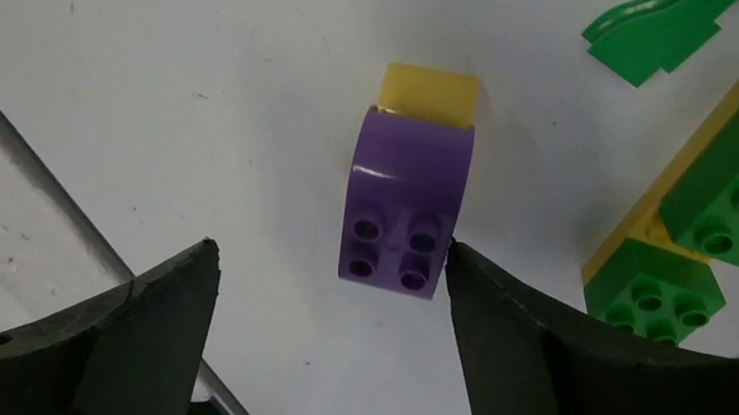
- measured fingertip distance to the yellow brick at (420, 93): 0.065 metres
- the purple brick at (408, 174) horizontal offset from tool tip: 0.022 metres right
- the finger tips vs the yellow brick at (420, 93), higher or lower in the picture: lower
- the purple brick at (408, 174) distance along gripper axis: 0.008 metres
